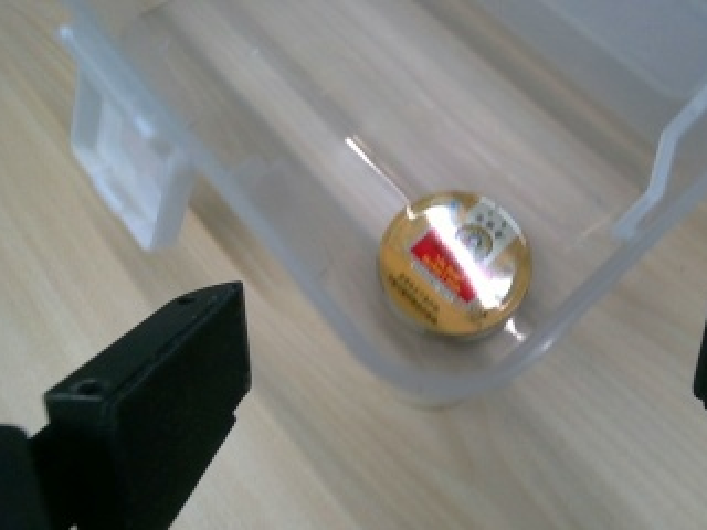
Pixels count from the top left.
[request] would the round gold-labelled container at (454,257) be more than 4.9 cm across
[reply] Yes.
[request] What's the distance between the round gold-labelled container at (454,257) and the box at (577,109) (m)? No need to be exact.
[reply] 0.14 m.
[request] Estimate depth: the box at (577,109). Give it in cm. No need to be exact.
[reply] 29 cm.
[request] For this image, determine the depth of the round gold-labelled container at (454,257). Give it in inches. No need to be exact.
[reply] 8 in.
